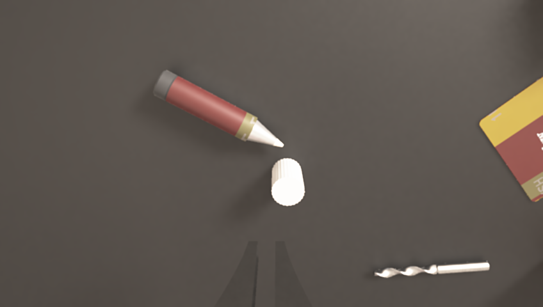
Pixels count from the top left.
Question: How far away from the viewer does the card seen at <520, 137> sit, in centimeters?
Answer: The camera sees the card seen at <520, 137> at a depth of 22.9 cm.

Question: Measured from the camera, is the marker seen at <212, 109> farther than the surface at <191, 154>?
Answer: no

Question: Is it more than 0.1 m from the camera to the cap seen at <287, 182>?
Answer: yes

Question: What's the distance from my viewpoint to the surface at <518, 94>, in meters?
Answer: The camera is separated from the surface at <518, 94> by 0.217 m.

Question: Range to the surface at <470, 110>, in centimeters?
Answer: The distance from the camera to the surface at <470, 110> is 22.3 cm.

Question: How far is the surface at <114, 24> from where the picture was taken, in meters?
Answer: Relative to the camera, the surface at <114, 24> sits at a depth of 0.204 m.

